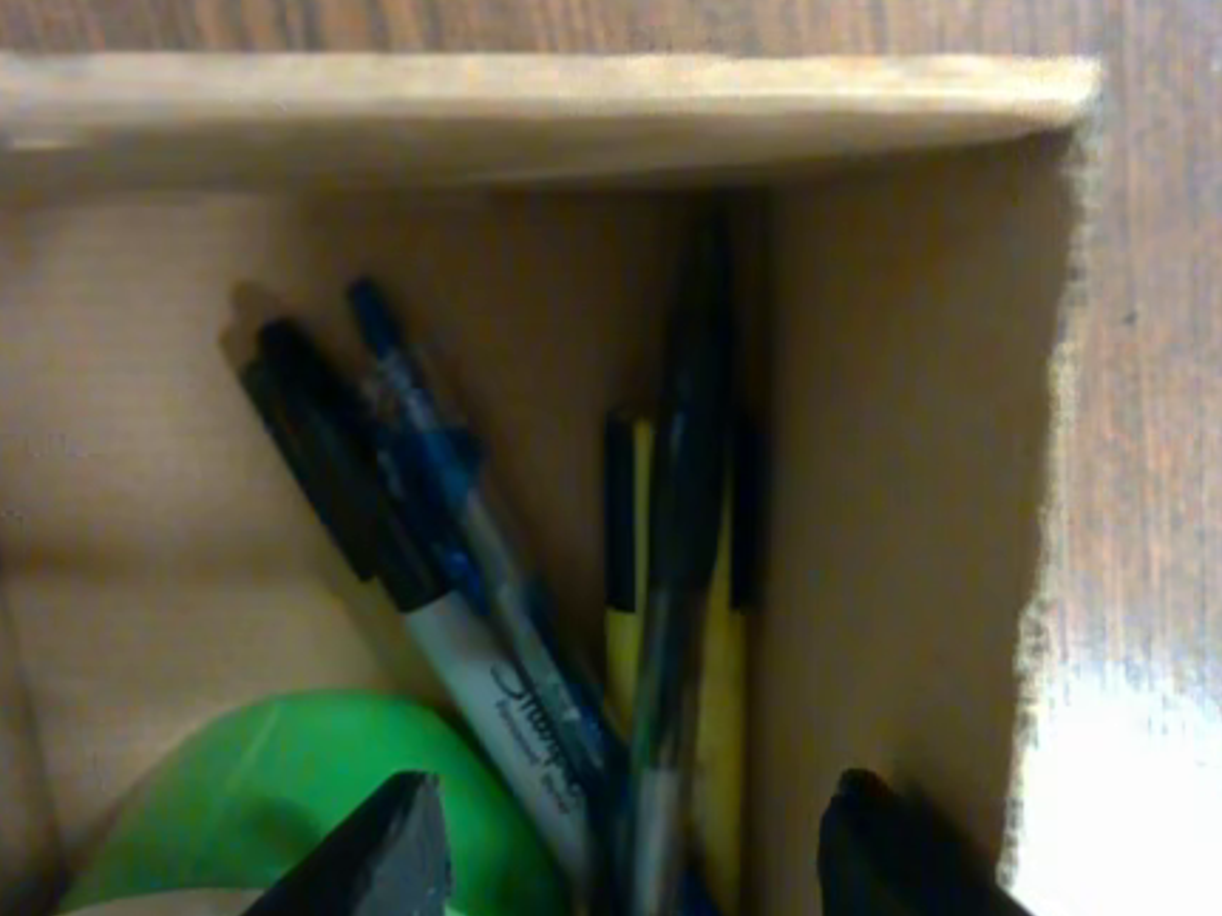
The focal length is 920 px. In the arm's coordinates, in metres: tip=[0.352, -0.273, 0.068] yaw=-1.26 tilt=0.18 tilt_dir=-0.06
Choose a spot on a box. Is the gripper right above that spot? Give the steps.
Box: at (46, 577)
Spot straight below the gripper: (623, 586)
Error right in the picture ≈ -0.099 m
Error up in the picture ≈ 0.000 m
Picture right, in the arm's axes = (cos(yaw), sin(yaw)) = (cos(-1.26), sin(-1.26)) = (0.306, -0.952)
Picture up, in the arm's axes = (-sin(yaw), cos(yaw)) = (0.952, 0.306)
Move = error right × picture right + error up × picture up = -0.099 × (0.306, -0.952) + 0.000 × (0.952, 0.306) = (-0.030, 0.094) m
New position = tip + move = (0.352, -0.273) + (-0.030, 0.094) = (0.322, -0.179) m
Length of the move = √((-0.030)² + 0.094²) = 0.099 m
Lined up (within 0.02 m)? 0.099 ≥ 0.02, so no
